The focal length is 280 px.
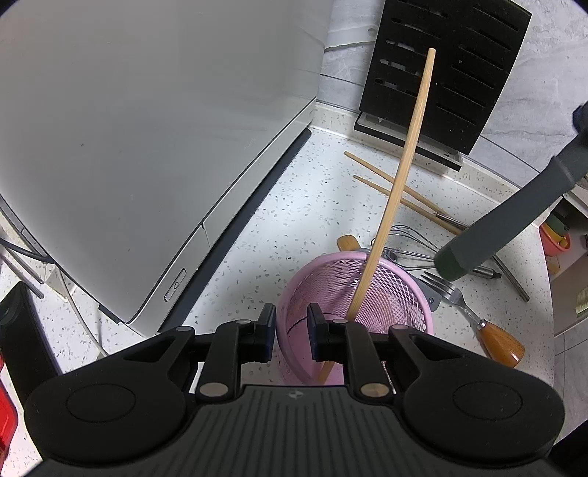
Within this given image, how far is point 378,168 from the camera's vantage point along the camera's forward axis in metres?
0.363

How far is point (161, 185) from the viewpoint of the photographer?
0.137 m

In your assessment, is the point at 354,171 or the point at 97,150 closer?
the point at 97,150

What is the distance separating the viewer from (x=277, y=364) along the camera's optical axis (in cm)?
20.5

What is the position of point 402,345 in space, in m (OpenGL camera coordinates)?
(0.034, -0.032, -0.078)

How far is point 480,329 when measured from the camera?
221 millimetres

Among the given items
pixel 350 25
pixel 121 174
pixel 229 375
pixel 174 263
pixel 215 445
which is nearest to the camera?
pixel 215 445

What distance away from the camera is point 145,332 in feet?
0.561

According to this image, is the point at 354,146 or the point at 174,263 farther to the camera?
the point at 354,146

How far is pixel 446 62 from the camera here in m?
0.220

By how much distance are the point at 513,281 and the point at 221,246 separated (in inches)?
14.23

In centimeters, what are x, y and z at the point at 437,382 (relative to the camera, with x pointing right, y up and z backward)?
(3.6, -3.4, -5.5)

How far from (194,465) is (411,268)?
27.7cm

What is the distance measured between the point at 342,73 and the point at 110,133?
1.140ft

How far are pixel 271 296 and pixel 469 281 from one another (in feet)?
0.739

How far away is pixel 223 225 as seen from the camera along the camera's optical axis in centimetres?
24.2

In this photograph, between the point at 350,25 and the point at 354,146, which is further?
the point at 354,146

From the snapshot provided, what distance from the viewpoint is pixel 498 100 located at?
255 mm

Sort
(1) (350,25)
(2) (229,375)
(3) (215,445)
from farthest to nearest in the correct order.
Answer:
(1) (350,25) > (2) (229,375) > (3) (215,445)

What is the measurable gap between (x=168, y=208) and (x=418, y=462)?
166 millimetres

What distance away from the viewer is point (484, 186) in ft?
1.154

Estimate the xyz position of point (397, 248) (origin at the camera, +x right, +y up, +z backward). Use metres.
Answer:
(0.112, -0.003, -0.285)

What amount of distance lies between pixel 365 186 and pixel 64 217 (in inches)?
12.71
